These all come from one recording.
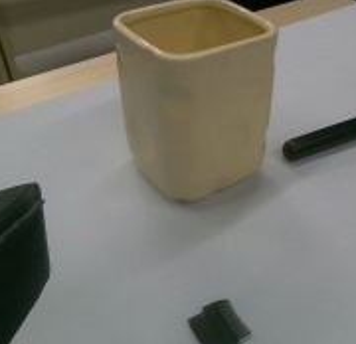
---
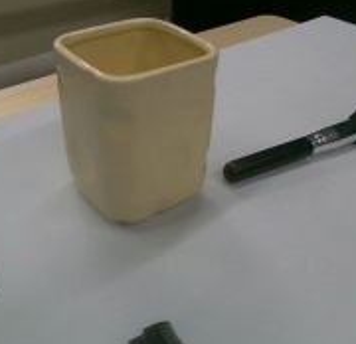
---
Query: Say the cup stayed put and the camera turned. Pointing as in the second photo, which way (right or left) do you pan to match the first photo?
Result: Left
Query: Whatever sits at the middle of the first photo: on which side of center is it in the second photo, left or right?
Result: Left
